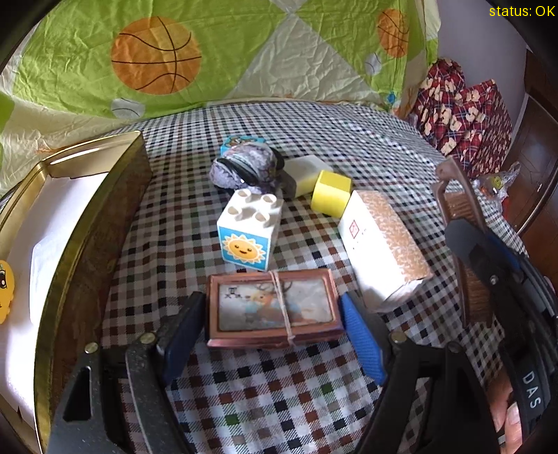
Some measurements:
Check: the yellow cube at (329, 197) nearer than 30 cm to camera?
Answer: yes
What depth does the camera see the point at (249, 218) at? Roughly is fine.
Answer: approximately 12 cm
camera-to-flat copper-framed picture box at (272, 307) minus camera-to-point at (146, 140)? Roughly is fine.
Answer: approximately -15 cm
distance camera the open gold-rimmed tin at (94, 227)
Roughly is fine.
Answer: approximately 10 cm
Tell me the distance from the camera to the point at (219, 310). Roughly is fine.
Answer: approximately 10 cm
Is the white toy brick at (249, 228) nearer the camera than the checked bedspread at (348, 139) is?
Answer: yes
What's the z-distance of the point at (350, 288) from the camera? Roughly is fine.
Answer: approximately 14 cm
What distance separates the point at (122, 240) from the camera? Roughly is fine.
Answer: approximately 14 cm
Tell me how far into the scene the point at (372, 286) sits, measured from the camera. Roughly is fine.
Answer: approximately 12 cm
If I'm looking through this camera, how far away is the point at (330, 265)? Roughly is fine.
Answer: approximately 15 cm
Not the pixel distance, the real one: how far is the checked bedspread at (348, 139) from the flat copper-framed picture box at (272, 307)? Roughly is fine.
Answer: approximately 30 cm
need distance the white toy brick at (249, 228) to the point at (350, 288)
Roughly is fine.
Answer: approximately 8 cm
